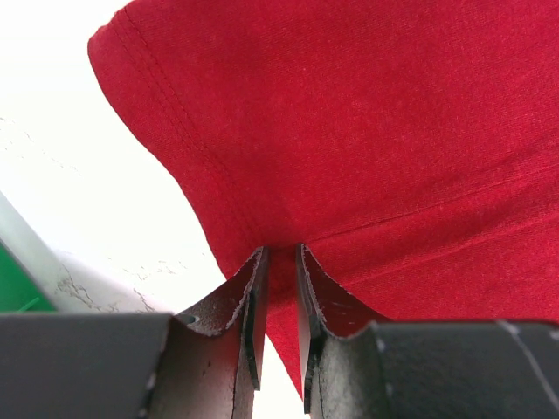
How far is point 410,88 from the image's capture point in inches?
4.82

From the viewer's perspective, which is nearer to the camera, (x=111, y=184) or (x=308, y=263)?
(x=308, y=263)

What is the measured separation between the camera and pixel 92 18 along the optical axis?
132 millimetres

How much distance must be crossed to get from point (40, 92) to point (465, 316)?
211 millimetres

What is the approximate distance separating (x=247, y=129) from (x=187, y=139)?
25 mm

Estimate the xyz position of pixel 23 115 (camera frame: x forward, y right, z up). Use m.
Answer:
(0.152, -0.117, 0.043)

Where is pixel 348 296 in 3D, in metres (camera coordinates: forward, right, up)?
(0.092, 0.017, -0.023)

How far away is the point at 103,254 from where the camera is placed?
6.84 inches

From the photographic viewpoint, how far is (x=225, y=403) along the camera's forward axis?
0.202ft

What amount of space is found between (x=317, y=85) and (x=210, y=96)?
0.134 ft

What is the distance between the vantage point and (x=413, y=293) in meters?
0.150

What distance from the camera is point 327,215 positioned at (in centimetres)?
14.3

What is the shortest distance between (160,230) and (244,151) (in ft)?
0.199

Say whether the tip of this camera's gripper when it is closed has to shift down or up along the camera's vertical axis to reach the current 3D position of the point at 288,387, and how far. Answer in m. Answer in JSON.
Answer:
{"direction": "down", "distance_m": 0.077}

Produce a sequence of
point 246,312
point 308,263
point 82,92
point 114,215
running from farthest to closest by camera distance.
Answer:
point 114,215 → point 82,92 → point 308,263 → point 246,312

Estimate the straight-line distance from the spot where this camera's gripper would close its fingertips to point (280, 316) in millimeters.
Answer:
35

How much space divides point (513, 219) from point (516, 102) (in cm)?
4.5

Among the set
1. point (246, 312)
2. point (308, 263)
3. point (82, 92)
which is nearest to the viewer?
point (246, 312)

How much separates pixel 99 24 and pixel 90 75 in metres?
0.020

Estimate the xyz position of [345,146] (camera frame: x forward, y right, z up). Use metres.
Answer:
(0.132, 0.024, 0.025)

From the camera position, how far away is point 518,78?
0.386ft

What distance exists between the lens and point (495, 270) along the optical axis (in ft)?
0.468

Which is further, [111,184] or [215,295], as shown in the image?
[111,184]

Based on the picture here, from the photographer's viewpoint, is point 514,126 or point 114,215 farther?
point 114,215

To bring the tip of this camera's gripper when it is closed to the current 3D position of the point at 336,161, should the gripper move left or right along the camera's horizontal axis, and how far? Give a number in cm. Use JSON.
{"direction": "right", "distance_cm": 2.2}

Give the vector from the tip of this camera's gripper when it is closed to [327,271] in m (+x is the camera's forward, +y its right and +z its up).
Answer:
(0.002, 0.021, -0.008)

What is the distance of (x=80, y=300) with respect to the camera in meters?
0.188
